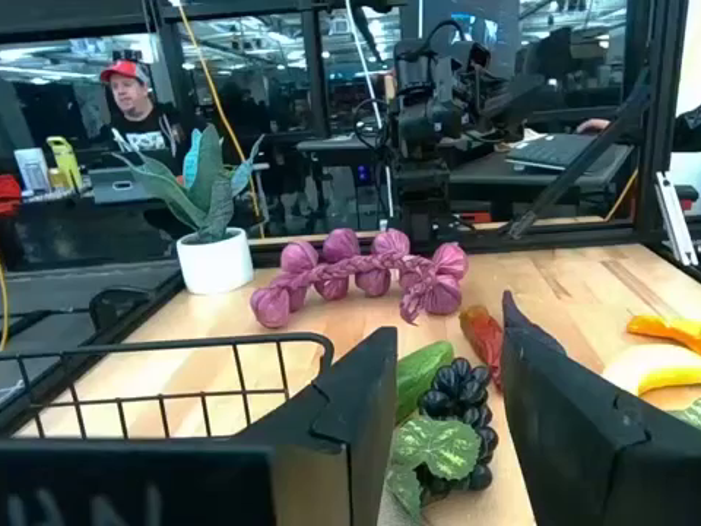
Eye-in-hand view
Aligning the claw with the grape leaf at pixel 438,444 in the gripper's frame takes 0.01 metres to the right and 0.15 metres down.
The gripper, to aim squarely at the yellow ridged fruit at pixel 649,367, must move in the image down.
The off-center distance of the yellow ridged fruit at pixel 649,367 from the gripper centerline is 0.21 metres to the right.
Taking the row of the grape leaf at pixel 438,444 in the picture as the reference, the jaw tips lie above it.
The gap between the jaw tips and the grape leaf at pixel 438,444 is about 0.20 metres.
